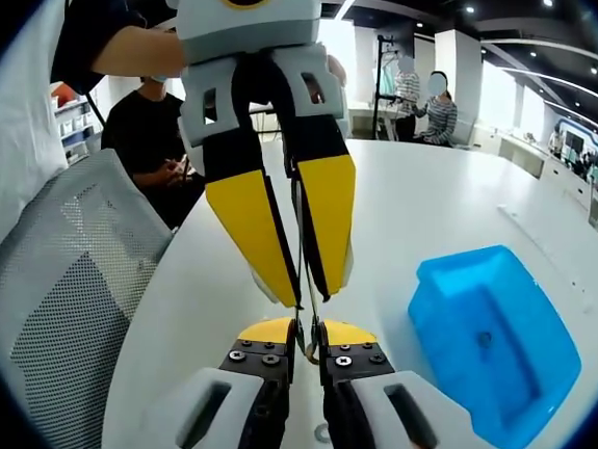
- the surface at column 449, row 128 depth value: 58.9in
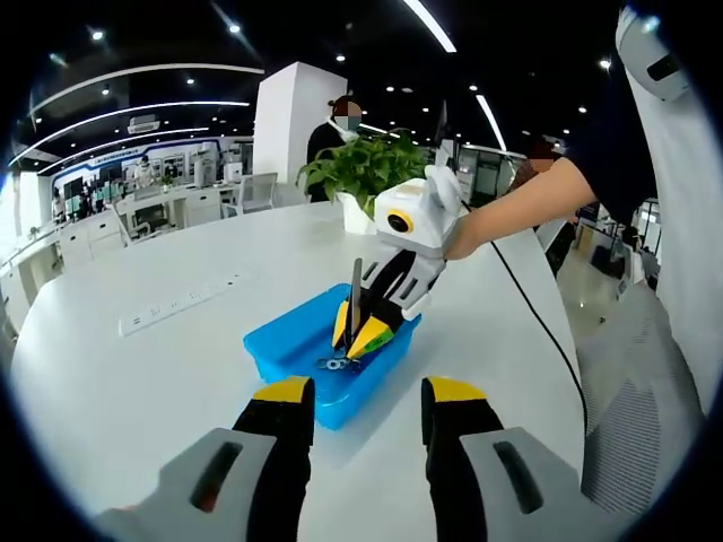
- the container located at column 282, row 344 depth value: 9.9in
